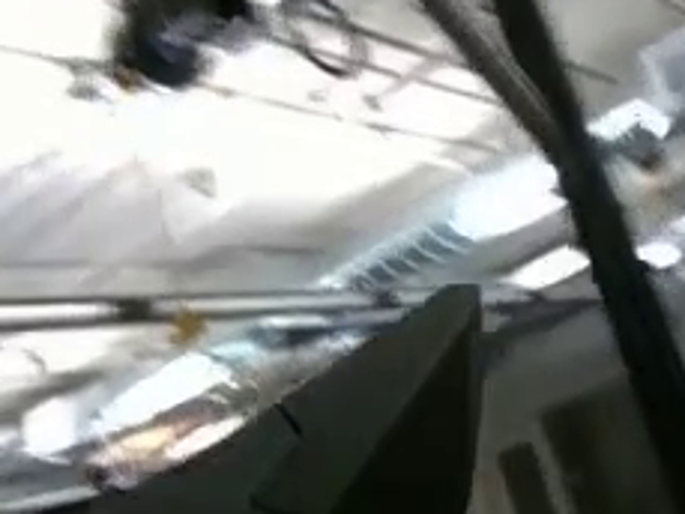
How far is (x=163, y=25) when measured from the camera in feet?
9.56

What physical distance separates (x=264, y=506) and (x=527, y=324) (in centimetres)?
569.2

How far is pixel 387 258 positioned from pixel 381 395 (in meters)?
5.03

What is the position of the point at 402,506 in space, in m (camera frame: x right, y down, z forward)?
(0.005, 0.019, 0.078)

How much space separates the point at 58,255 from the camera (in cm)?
458.3

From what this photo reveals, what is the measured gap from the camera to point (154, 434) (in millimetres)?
5625

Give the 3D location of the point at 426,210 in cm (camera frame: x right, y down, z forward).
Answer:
(43.2, -23.4, 494.4)

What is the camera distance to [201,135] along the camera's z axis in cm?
396.1

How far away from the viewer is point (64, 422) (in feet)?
18.98

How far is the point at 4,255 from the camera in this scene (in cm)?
445.9

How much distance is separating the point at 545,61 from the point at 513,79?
1.67 inches

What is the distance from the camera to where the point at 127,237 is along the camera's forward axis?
15.133 feet

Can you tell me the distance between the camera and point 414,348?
8.9cm

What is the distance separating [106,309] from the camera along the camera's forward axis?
3.23m

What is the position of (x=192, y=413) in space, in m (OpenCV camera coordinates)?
(-0.743, 0.814, 5.540)
